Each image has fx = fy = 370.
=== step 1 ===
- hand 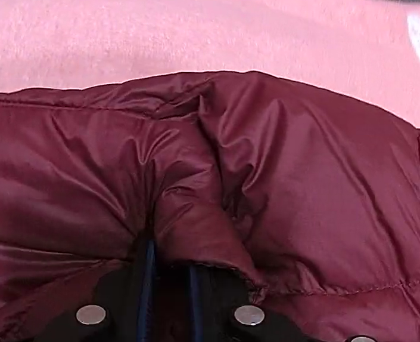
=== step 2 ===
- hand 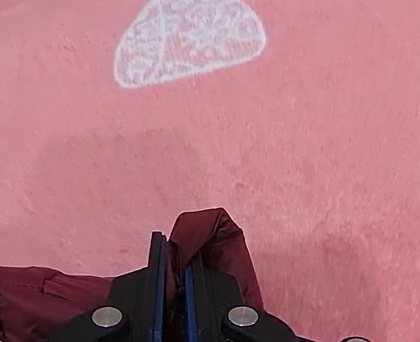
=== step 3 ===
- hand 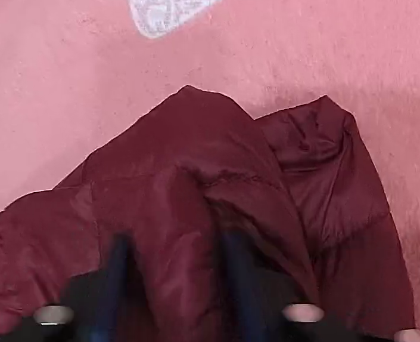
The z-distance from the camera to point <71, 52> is 283 millimeters.
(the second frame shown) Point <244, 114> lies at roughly 193 millimeters from the camera.
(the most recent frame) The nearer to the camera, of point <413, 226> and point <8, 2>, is point <413, 226>.
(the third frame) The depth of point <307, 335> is 72 millimeters.
